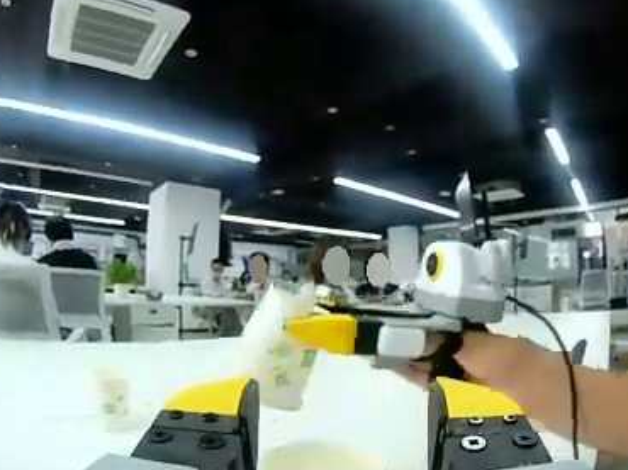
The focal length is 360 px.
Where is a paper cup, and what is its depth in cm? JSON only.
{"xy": [277, 362], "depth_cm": 22.5}
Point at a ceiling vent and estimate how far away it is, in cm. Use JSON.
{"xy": [104, 27], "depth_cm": 164.4}
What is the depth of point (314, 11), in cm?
212.0
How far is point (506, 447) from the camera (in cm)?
6.9
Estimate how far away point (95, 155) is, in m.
4.007
